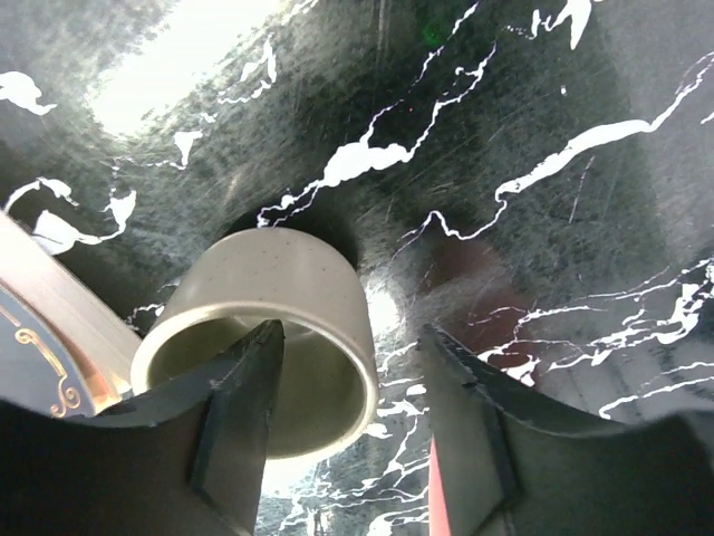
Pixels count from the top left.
In this image, is the beige cup less than 0.019 metres from the tips of the fingers?
nope
